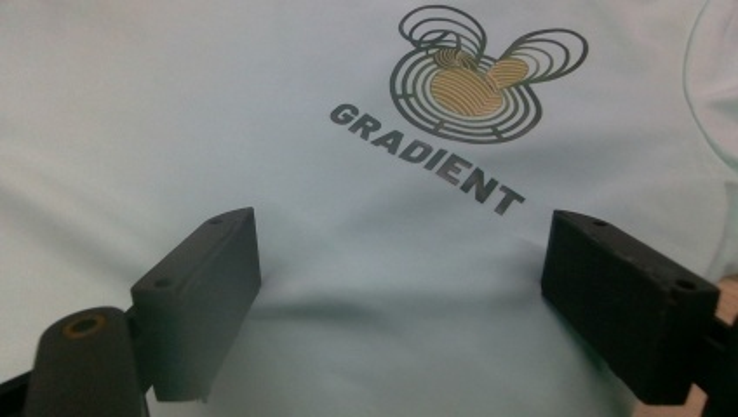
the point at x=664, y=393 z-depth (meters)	0.067
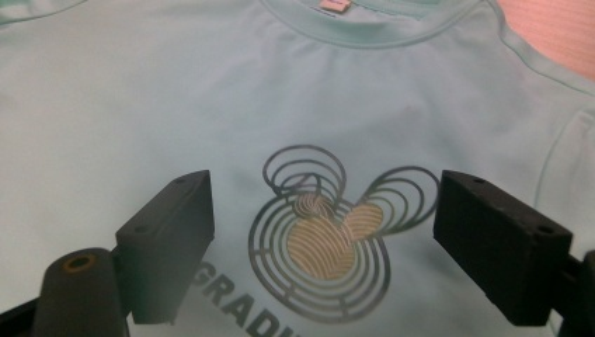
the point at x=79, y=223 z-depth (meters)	0.118
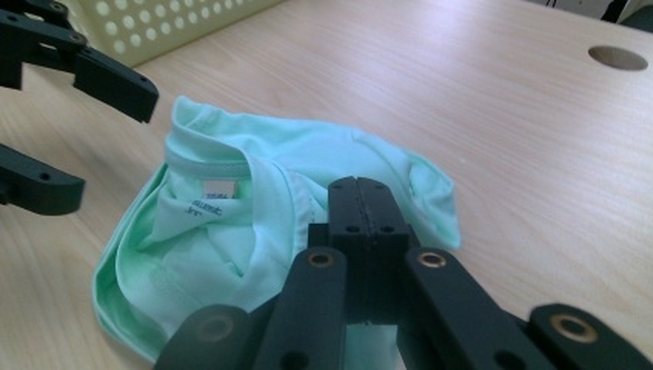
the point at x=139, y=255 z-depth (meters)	0.150
